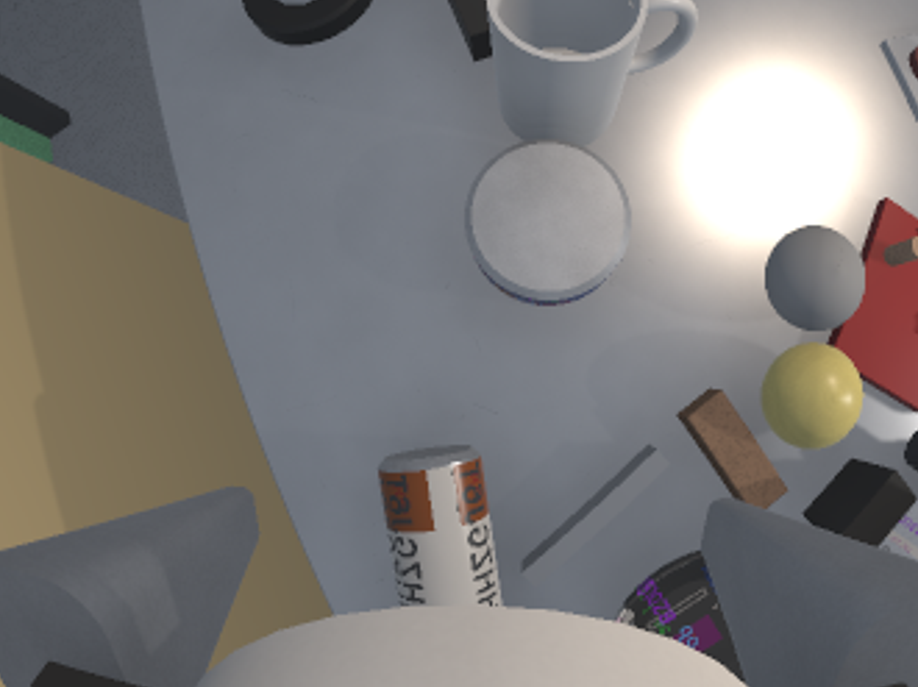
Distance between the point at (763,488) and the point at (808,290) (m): 0.106
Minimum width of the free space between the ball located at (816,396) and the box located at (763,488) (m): 0.010
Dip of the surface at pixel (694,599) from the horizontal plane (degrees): 1
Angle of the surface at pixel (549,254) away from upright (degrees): 90
